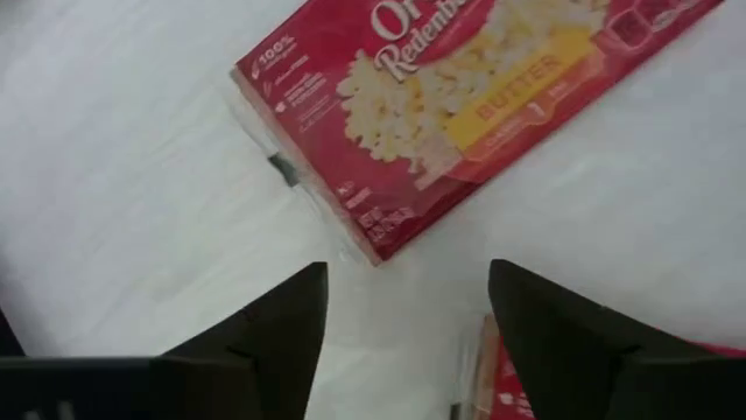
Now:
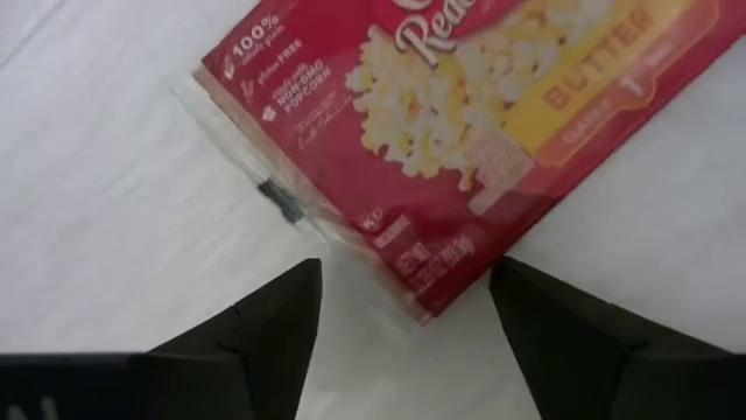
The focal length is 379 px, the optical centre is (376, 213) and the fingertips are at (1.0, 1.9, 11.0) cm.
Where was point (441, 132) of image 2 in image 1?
[400, 130]
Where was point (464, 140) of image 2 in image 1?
[416, 137]
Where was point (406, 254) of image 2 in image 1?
[367, 214]
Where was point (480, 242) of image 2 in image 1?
[418, 210]
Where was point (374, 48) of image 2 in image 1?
[359, 66]
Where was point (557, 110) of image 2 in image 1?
[484, 121]
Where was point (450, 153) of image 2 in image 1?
[405, 145]
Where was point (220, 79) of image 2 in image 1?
[249, 79]
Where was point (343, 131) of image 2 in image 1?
[332, 123]
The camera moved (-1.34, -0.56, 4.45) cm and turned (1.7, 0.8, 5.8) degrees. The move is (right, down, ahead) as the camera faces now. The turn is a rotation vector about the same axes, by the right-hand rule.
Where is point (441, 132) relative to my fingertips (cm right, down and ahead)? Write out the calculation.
In image 1: (400, 130)
Lens distortion: small
With the camera's turn undone = (400, 130) rotated by (-1.7, -0.8, -5.8) degrees = (387, 140)
Disparity in x = 387 - 441 = -54 px
Pixels from centre = 387 - 376 = 11 px
Depth = (focal length * move right - pixels from centre * move ahead) / disparity = (379 * (-1.34) - 11 * 4.45) / (-54) = (-507.86 - 48.95) / (-54) = -556.81 / (-54) = 10.3 cm
Right of the camera = (x - centre x) * depth / focal length = (441 - 376) * 10.3 / 379 = 1.8 cm
Down from the camera = (y - centre y) * depth / focal length = (132 - 213) * 10.3 / 379 = -2.2 cm
From the fingertips = (right, down, depth) - fingertips = (1.8, -2.2, 10.3) - (1.0, 1.9, 11.0) = (0.8, -4.1, -0.7) cm
Between the fingers? no
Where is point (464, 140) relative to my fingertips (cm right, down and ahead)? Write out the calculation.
In image 1: (416, 137)
Lens distortion: small
With the camera's turn undone = (416, 137) rotated by (-1.7, -0.8, -5.8) degrees = (403, 145)
Disparity in x = 403 - 464 = -61 px
Pixels from centre = 403 - 376 = 27 px
Depth = (focal length * move right - pixels from centre * move ahead) / disparity = (379 * (-1.34) - 27 * 4.45) / (-61) = (-507.86 - 120.15) / (-61) = -628.01 / (-61) = 10.3 cm
Right of the camera = (x - centre x) * depth / focal length = (464 - 376) * 10.3 / 379 = 2.4 cm
Down from the camera = (y - centre y) * depth / focal length = (140 - 213) * 10.3 / 379 = -2.0 cm
From the fingertips = (right, down, depth) - fingertips = (2.4, -2.0, 10.3) - (1.0, 1.9, 11.0) = (1.4, -3.9, -0.7) cm
Between the fingers? no
